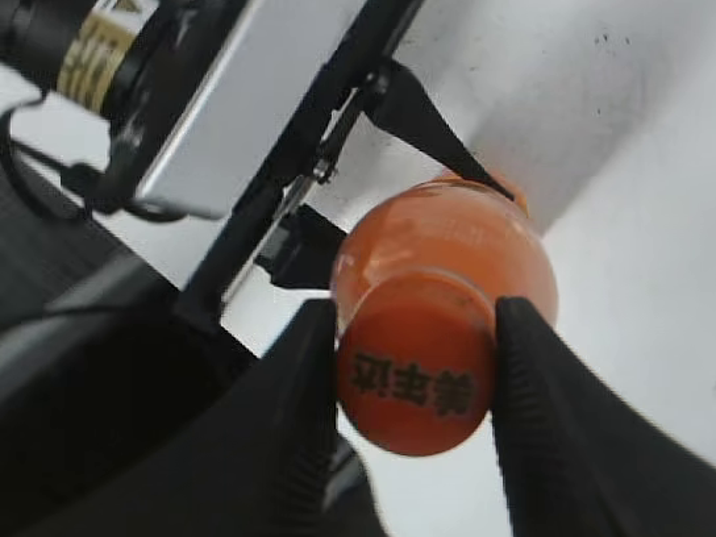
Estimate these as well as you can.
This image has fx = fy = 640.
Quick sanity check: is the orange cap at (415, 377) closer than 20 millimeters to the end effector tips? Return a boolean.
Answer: true
